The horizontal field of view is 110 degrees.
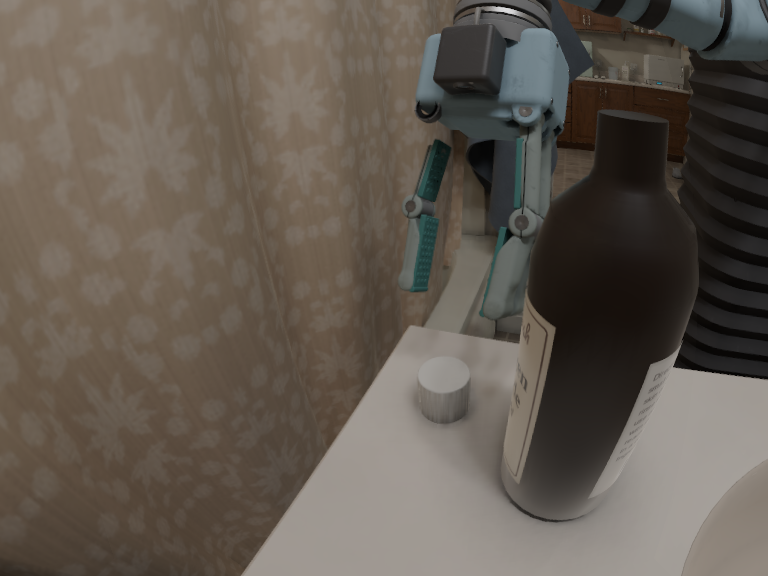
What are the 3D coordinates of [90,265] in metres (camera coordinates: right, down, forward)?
(-0.224, -0.017, 0.248)

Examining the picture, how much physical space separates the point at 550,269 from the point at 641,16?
0.772 feet

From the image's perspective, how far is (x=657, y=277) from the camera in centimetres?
9.7

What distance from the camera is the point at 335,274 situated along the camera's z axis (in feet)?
1.835

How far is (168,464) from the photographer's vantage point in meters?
0.360

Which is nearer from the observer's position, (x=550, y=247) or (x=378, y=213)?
(x=550, y=247)

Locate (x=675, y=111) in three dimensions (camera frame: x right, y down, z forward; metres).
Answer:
(3.113, -1.885, 3.179)

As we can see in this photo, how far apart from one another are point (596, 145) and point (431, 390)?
0.165 meters

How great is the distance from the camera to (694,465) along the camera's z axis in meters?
0.174

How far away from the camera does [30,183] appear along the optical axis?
194mm

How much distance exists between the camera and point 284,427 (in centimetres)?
46.7

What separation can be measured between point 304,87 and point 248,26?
0.100 metres

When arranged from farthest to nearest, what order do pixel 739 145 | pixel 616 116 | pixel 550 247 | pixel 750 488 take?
pixel 739 145 → pixel 750 488 → pixel 550 247 → pixel 616 116

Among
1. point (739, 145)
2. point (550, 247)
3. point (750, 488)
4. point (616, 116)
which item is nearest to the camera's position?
point (616, 116)

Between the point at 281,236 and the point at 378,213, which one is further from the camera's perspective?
the point at 378,213

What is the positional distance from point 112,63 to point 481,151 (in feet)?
3.305

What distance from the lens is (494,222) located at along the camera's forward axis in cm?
106.6

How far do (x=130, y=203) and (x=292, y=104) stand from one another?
248 mm

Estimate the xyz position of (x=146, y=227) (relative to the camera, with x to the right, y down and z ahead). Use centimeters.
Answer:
(-18.1, -4.6, 26.5)

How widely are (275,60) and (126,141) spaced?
23.4 centimetres

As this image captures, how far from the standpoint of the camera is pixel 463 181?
4.157ft

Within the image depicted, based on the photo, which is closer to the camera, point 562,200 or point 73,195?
point 562,200

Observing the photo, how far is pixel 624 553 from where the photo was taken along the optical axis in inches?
5.71
